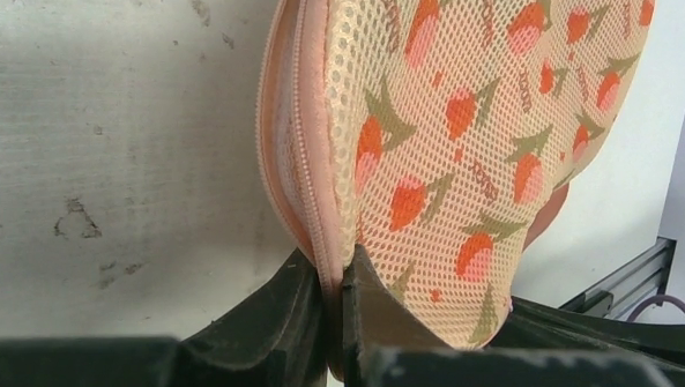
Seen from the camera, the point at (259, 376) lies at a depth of 0.06 m.
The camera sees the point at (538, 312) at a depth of 0.24 m.
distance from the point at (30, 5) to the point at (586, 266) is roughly 0.45 m
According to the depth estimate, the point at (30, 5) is 0.13 m from the camera.
